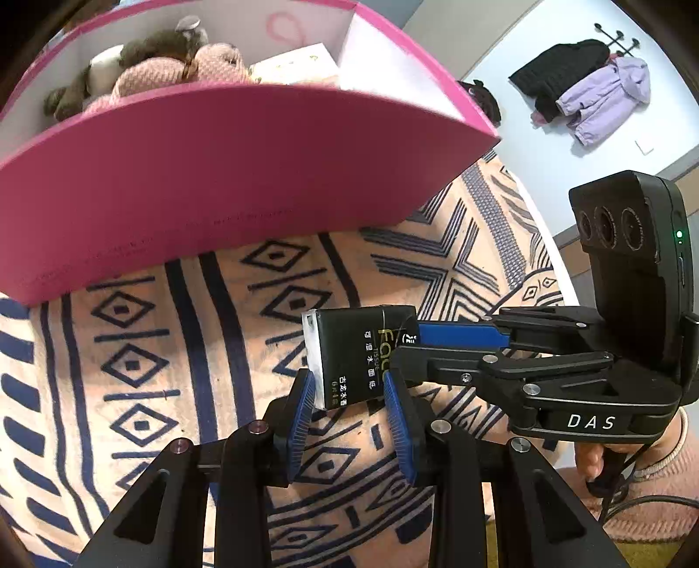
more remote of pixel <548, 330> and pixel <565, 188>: pixel <565, 188>
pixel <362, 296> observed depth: 172 millimeters
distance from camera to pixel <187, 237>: 113 millimeters
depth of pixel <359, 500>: 130 millimeters
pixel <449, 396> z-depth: 178 millimeters
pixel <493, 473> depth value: 62 millimeters
